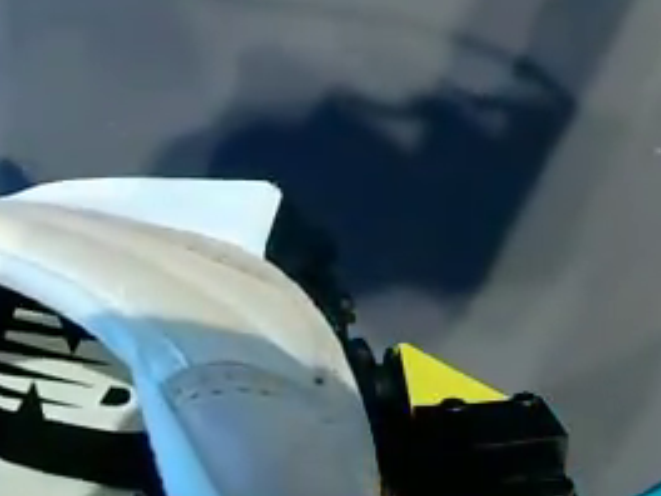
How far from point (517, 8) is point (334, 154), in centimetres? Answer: Estimated: 15.8 centimetres.
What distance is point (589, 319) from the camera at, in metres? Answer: It's roughly 0.335 metres from the lens.
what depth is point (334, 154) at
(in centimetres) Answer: It's 30.2 centimetres away.
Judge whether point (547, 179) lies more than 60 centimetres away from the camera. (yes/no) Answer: No
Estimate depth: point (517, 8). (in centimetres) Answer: Roughly 30.7 centimetres from the viewpoint.
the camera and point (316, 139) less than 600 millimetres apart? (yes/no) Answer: Yes
